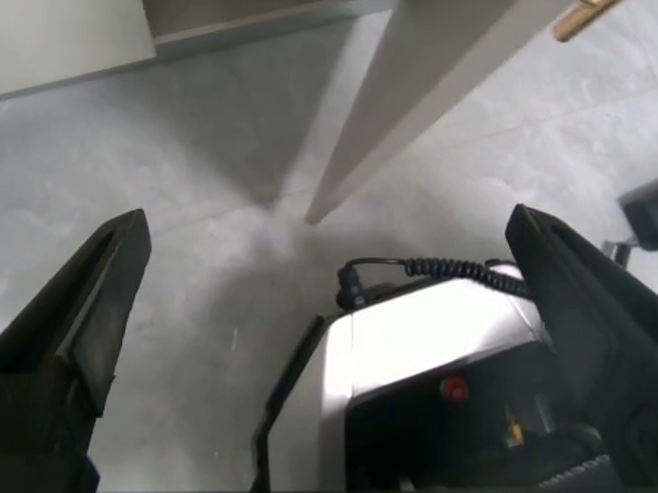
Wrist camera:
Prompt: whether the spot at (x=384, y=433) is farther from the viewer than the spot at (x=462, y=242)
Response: no

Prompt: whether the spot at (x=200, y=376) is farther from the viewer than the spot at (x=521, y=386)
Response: yes

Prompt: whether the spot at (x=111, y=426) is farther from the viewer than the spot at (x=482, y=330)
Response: yes

